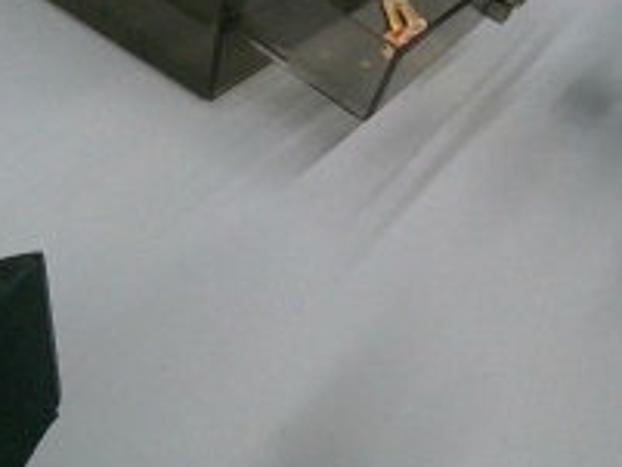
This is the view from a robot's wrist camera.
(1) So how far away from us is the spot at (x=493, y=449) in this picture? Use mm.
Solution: 208
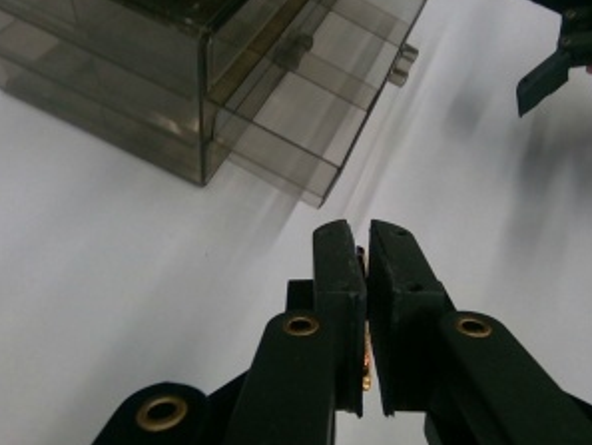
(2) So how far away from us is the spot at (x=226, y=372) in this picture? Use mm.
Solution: 210
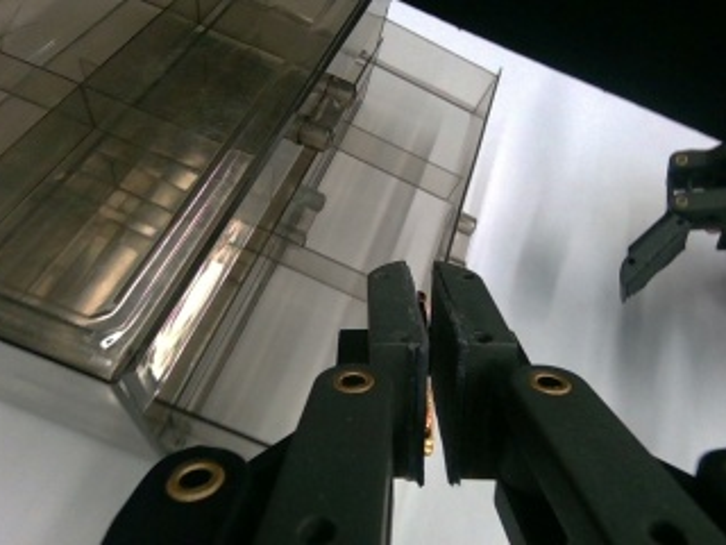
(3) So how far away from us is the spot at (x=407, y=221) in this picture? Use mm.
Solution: 272
